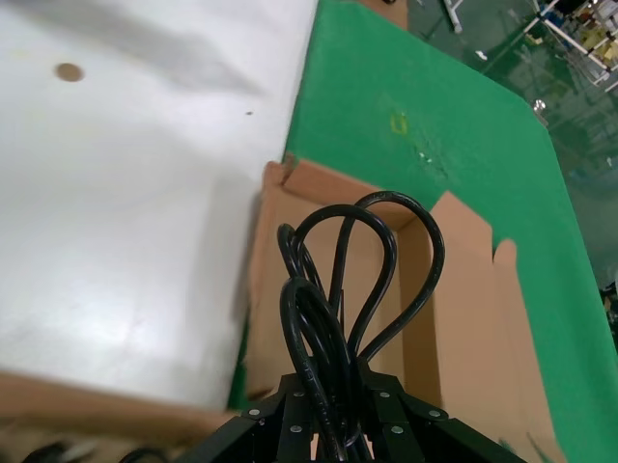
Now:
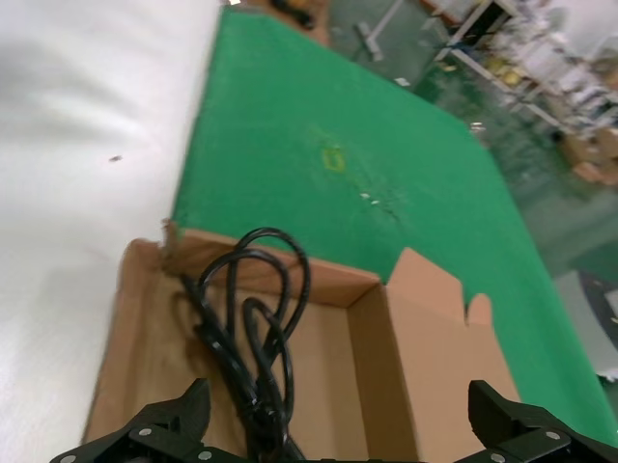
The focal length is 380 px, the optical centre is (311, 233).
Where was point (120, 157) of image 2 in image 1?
[251, 112]
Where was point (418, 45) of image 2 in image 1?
[507, 15]
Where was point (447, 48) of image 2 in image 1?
[537, 19]
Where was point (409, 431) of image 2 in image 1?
[430, 304]
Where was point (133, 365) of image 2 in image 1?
[265, 234]
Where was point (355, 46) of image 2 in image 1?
[437, 17]
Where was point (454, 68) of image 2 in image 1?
[541, 40]
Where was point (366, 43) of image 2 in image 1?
[449, 13]
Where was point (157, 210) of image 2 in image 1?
[274, 149]
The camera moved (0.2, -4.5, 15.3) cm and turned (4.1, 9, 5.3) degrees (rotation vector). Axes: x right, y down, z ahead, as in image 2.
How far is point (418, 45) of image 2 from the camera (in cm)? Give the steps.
In image 1: (507, 15)
Lens distortion: small
Without the rotation = (507, 15) rotated by (-4.1, -9, -5.3) degrees = (414, 49)
Shift in x = 414 - 418 = -4 px, too small to triangulate
Depth ~ 373.9 cm
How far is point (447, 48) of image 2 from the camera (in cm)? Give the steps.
In image 1: (537, 19)
Lens distortion: small
Without the rotation = (537, 19) rotated by (-4.1, -9, -5.3) degrees = (439, 52)
Shift in x = 439 - 447 = -8 px, too small to triangulate
Depth ~ 389.1 cm
